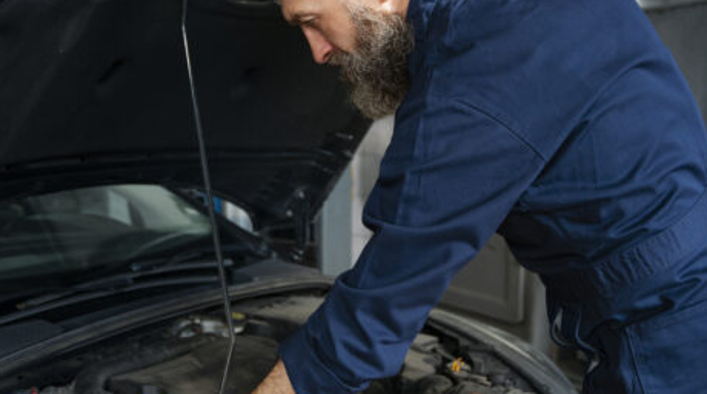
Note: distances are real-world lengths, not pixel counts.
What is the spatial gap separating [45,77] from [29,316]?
1.84 feet

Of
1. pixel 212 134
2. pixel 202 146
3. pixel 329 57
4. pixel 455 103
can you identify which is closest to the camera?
pixel 455 103

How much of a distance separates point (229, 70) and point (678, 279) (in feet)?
3.71

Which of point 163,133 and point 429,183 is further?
point 163,133

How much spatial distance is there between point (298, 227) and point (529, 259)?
4.14 ft

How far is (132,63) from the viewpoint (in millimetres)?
1799

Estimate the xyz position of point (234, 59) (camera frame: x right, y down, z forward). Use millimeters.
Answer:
(-282, -326, 1982)

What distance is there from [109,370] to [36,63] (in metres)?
0.66

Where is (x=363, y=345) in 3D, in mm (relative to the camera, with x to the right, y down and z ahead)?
(13, 210, 1204)

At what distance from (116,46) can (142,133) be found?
338mm

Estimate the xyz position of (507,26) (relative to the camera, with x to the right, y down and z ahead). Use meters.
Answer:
(0.22, -0.24, 1.23)

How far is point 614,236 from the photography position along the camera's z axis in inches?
50.8

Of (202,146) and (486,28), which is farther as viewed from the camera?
(202,146)

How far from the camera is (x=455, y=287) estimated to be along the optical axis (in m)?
4.95

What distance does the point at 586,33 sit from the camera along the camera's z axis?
1265 mm

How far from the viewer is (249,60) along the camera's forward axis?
79.4 inches

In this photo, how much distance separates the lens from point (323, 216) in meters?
4.76

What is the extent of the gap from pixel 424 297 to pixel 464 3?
1.43ft

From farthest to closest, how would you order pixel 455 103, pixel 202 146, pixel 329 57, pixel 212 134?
pixel 212 134 → pixel 202 146 → pixel 329 57 → pixel 455 103

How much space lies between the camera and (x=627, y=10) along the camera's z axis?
1.35m

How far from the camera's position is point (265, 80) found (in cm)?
210

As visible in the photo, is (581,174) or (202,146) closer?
(581,174)

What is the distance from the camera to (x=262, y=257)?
2.54m
